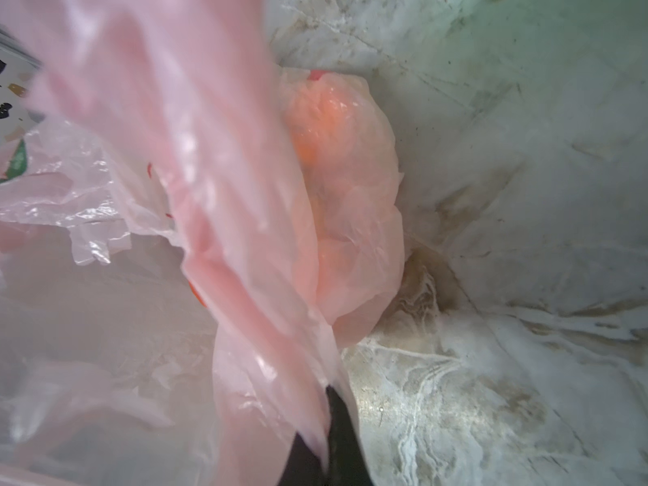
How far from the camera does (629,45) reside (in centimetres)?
14.8

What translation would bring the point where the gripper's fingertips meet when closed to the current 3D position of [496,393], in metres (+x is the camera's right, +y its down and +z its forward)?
(0.102, 0.034, 0.067)

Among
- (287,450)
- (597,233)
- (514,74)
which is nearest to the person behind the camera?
(287,450)

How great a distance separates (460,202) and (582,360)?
0.104m

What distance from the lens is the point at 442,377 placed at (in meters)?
0.177

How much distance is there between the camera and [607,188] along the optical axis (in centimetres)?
14.7

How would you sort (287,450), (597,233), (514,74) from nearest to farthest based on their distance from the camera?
(287,450) → (597,233) → (514,74)

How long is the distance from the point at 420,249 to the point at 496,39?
13.9 centimetres

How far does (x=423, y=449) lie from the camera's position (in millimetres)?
179

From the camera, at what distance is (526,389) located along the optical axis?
156 millimetres

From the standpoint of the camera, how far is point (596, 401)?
5.58 inches

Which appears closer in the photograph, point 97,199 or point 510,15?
point 97,199

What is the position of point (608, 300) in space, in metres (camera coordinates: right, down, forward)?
(0.151, 0.028, 0.143)

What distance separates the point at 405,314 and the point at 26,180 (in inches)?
9.42

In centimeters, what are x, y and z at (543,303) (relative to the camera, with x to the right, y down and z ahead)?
(12.7, 3.2, 15.6)

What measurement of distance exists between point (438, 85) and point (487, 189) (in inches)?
3.18

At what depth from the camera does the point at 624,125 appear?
0.146 m

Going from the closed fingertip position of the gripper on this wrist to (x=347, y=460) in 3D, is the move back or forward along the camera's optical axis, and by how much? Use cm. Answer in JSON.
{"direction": "back", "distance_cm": 3.3}

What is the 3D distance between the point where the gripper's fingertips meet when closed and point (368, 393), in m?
0.121

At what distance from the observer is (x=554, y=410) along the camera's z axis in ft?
0.490

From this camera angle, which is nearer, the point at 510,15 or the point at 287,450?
the point at 287,450

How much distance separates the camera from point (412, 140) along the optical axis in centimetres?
20.2

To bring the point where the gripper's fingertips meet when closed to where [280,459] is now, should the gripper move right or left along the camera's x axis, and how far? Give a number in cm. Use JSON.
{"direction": "left", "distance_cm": 2.0}

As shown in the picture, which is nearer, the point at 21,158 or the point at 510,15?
the point at 21,158

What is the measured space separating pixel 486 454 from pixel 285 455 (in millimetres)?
125

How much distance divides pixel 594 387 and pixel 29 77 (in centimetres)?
104.7

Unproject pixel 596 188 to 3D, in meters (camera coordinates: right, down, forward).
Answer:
(0.151, -0.028, 0.150)
